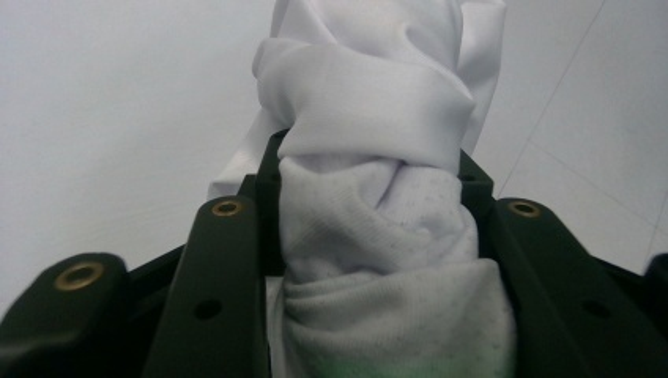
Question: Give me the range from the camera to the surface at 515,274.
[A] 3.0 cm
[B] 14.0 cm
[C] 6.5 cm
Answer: C

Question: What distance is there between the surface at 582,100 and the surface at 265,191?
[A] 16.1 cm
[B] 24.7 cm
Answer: B

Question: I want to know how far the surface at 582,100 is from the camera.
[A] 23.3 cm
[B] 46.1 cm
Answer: A

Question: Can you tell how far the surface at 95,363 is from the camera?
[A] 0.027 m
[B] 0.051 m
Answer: B

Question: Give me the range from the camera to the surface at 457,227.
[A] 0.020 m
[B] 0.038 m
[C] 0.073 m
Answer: C

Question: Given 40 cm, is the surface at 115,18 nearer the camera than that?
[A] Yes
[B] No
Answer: A

